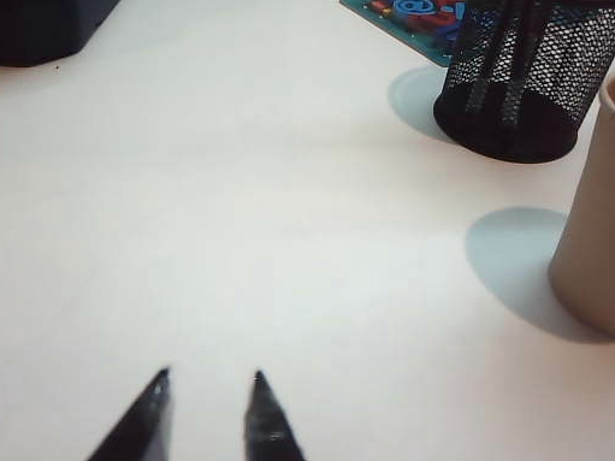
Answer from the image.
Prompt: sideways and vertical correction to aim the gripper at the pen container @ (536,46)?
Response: right by 13.9 cm, up by 0.4 cm

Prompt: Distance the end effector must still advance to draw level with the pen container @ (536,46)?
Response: 20.0 cm

